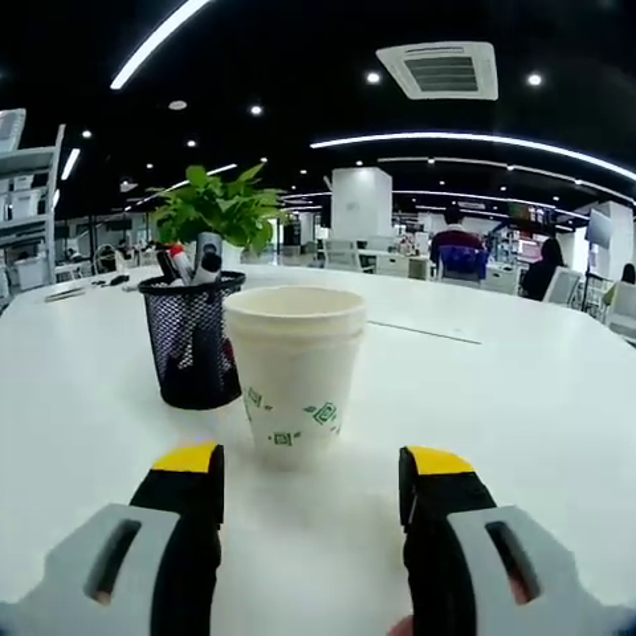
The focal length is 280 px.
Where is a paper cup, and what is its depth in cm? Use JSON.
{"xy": [294, 337], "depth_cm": 11.2}
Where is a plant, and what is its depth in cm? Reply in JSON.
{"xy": [191, 204], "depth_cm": 61.2}
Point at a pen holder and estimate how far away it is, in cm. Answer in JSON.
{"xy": [191, 347], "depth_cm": 18.4}
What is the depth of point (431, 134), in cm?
293.2
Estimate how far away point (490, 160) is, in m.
3.50
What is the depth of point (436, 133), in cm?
286.8
